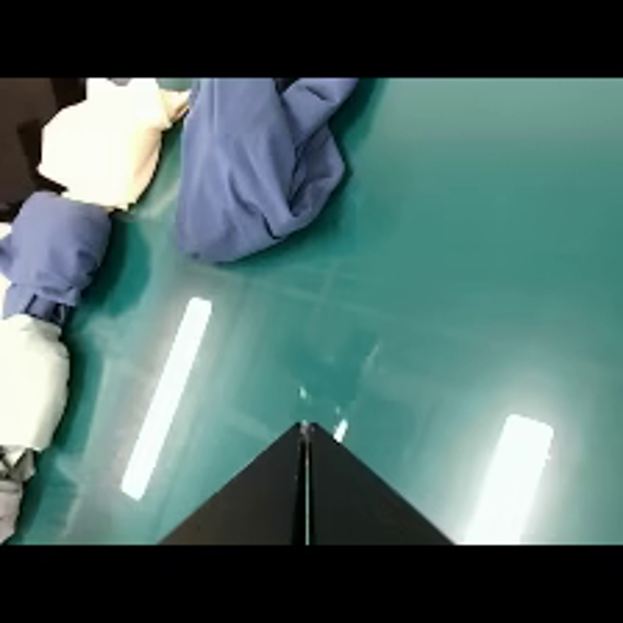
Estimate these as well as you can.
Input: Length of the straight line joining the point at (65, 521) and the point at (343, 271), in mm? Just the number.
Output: 434
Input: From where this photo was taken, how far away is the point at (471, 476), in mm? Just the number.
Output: 438
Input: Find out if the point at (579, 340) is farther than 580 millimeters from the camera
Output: No
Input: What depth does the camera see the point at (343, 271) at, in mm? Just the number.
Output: 551
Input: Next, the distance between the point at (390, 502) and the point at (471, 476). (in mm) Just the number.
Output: 340
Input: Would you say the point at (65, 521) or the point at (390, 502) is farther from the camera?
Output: point at (65, 521)
